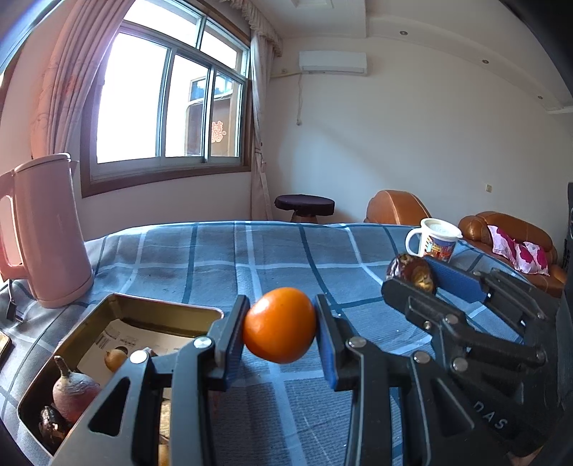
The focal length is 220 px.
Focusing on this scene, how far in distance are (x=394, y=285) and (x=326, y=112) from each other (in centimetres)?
256.5

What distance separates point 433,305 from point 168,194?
1.488m

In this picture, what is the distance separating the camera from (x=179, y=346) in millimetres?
195

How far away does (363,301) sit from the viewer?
0.968 feet

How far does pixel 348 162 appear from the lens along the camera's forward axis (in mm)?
2241

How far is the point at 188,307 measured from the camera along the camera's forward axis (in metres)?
0.196

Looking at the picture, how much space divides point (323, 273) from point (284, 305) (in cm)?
27.8

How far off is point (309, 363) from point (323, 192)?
2409mm

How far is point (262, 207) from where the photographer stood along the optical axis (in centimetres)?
243.0

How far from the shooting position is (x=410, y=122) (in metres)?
1.844

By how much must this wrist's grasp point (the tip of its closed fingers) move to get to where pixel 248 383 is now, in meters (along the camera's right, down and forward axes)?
(-0.028, 0.088, 0.035)

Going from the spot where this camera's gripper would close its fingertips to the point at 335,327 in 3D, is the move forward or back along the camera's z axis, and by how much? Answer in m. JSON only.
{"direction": "back", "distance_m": 0.043}

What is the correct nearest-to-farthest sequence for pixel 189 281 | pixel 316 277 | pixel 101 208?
pixel 189 281 → pixel 316 277 → pixel 101 208

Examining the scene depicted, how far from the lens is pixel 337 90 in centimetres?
197.8

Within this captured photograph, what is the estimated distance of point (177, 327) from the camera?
0.212 m

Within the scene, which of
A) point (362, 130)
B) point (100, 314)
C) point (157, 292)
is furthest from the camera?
point (362, 130)

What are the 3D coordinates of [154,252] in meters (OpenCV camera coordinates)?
(-0.220, 0.012, 0.340)

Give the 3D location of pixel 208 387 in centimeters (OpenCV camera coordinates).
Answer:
(-2.5, 5.1, 6.3)

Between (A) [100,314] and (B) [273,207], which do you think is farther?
(B) [273,207]

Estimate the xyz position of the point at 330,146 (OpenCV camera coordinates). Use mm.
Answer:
(562, -1118, 2241)

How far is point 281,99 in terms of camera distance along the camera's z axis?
2198 mm

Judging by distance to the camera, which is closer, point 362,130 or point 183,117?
point 183,117

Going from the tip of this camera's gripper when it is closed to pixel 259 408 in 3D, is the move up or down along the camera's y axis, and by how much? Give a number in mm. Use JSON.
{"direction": "down", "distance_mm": 97}

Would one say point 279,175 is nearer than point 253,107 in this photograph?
No

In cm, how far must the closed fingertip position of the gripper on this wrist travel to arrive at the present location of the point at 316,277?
22.9

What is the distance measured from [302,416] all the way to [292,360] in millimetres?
95

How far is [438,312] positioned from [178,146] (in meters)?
1.737
